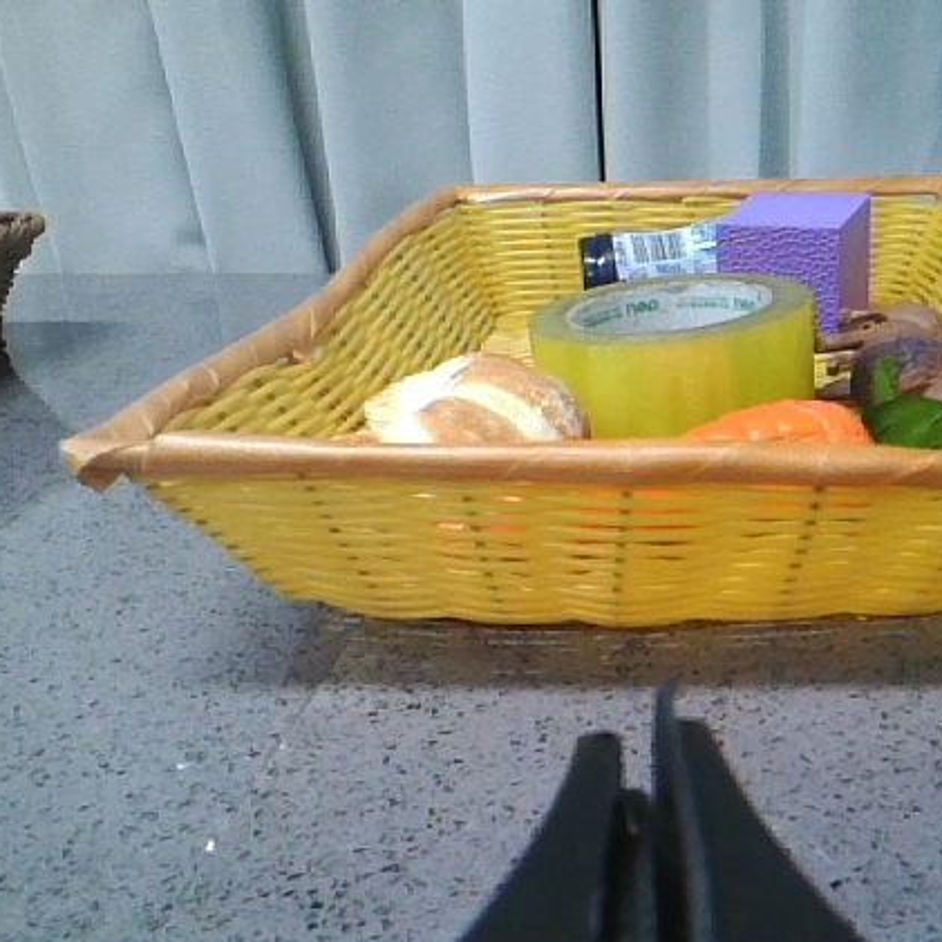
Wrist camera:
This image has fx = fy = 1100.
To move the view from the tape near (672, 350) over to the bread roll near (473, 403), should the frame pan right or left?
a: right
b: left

b

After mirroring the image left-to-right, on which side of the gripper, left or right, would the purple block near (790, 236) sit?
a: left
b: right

a

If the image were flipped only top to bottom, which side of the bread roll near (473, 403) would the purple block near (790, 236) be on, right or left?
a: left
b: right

b

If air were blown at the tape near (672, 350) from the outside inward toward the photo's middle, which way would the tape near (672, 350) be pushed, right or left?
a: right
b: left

b

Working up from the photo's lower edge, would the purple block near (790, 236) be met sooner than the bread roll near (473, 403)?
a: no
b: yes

a

